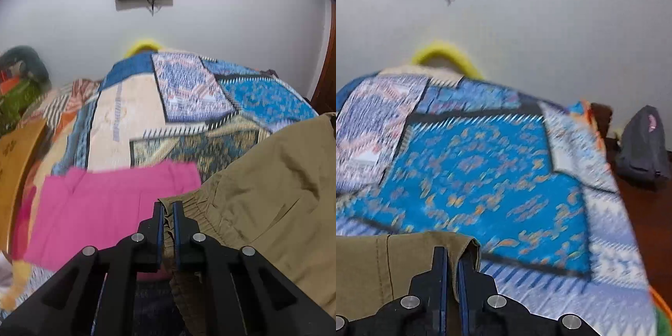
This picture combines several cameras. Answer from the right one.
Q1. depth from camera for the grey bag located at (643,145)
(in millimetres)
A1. 1150 mm

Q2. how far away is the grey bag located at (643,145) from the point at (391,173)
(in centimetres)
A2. 125.5 cm

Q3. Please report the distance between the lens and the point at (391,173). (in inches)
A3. 12.8 in

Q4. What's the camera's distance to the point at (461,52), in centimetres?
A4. 119.6 cm

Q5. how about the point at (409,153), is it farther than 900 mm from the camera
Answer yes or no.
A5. No

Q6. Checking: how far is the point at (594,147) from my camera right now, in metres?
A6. 0.383 m

